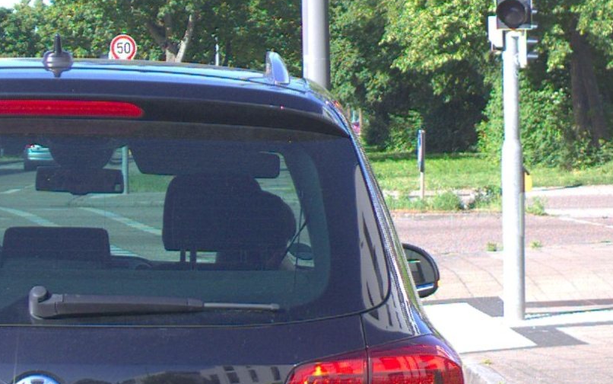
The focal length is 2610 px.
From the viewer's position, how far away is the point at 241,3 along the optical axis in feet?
229

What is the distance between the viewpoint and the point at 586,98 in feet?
194

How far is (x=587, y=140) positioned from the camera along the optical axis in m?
54.7

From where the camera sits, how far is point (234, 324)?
473 cm

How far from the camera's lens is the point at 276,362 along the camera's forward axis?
4.65 m

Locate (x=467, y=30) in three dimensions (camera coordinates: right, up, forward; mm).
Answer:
(3012, 2998, 49029)

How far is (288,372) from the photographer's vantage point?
4.76 meters

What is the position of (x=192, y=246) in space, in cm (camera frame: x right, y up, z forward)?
(-21, -10, 483)

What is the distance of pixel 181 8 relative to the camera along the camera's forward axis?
69.5 m

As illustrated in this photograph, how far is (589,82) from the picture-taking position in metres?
59.1

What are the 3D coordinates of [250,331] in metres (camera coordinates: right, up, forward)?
(-0.10, -0.25, 4.77)

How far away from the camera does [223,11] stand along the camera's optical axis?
68620 mm
